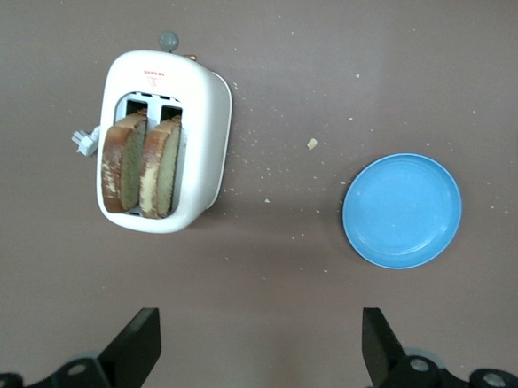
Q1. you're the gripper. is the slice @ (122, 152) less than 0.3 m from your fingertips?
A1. yes

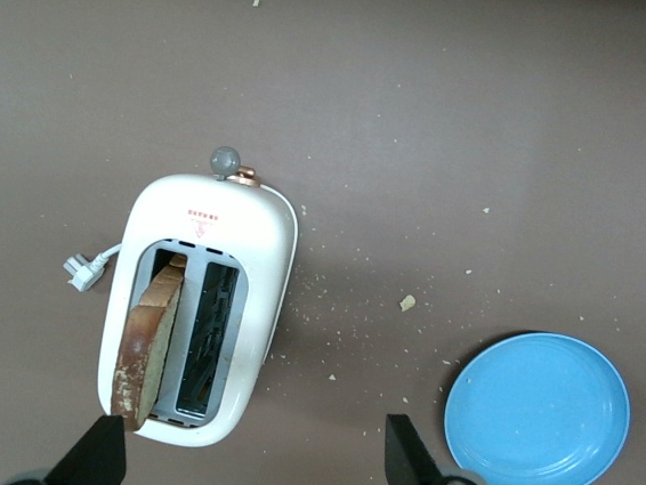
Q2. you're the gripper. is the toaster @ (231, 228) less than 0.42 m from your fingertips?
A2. yes

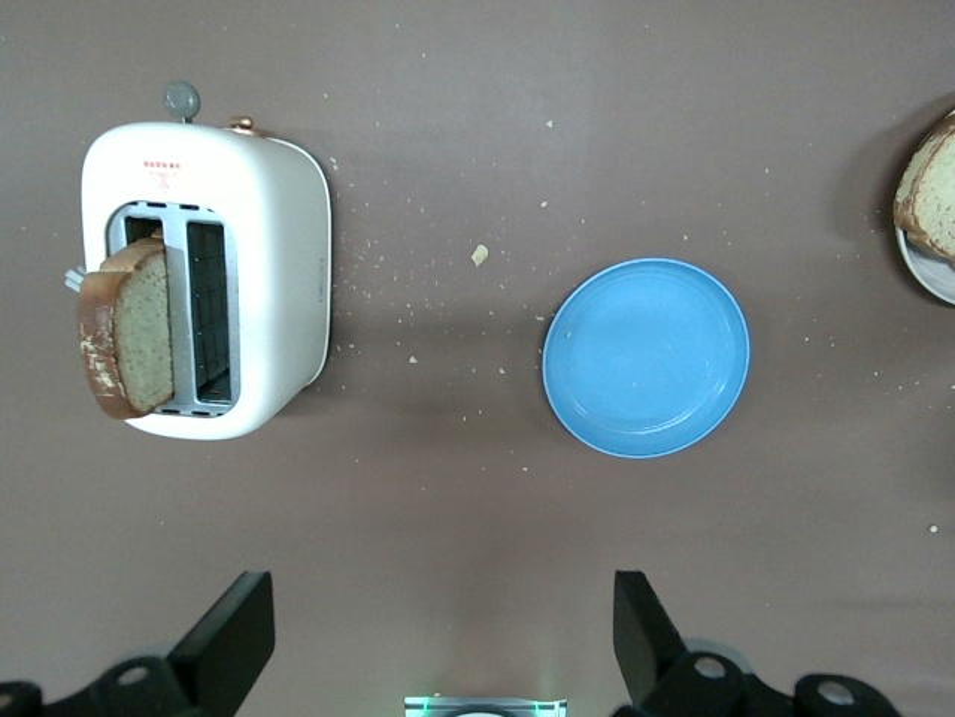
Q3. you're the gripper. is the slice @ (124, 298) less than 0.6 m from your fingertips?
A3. yes

